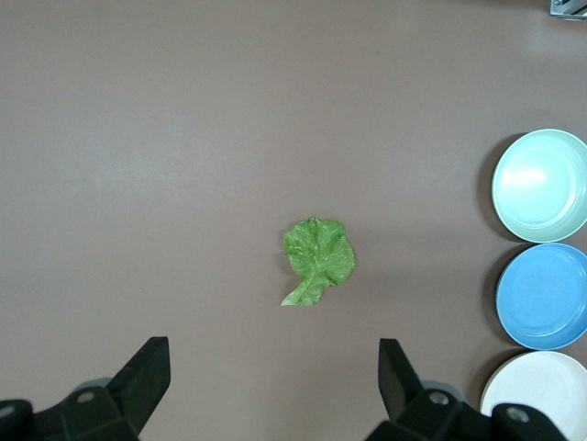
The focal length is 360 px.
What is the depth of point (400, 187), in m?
0.624
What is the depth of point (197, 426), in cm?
63.2
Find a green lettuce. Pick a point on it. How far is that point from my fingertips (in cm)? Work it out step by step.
Where the fingertips would meet: pixel (274, 359), depth ≈ 16.4 cm
Green lettuce: pixel (318, 250), depth ≈ 60.8 cm
Forward = object depth - fingertip depth = 60.8 - 16.4 = 44.4 cm
Right of the fingertips ≈ 4.8 cm
Down from the fingertips ≈ -1.8 cm
Total distance = √(forward² + right² + down²) = √(44.4² + 4.8² + (-1.8)²) = 44.7 cm
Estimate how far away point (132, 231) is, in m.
0.596
